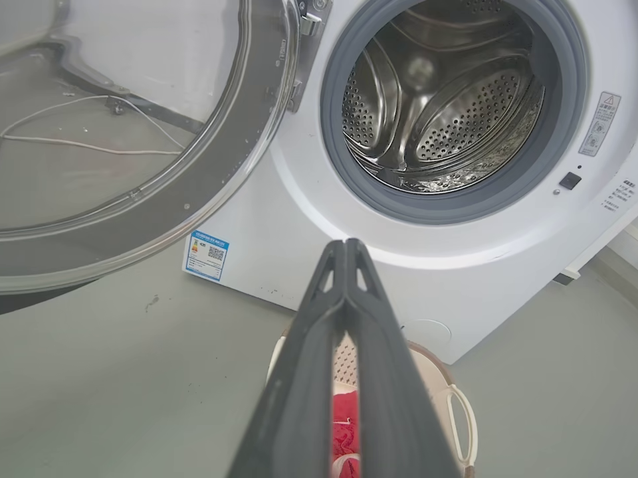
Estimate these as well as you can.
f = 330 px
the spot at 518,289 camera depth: 21.5 inches
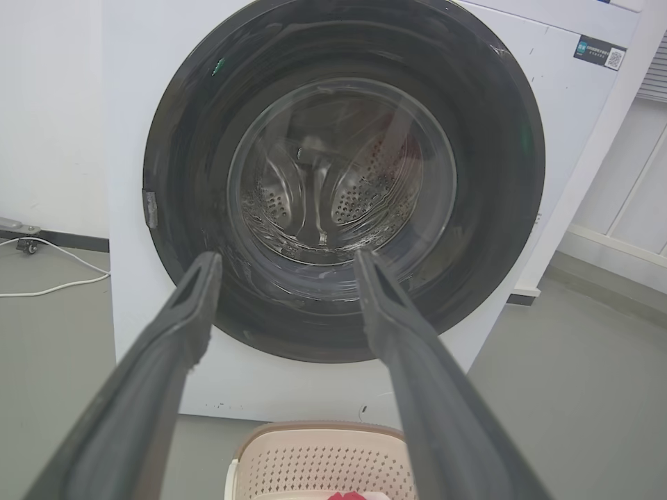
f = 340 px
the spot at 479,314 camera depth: 22.9 inches
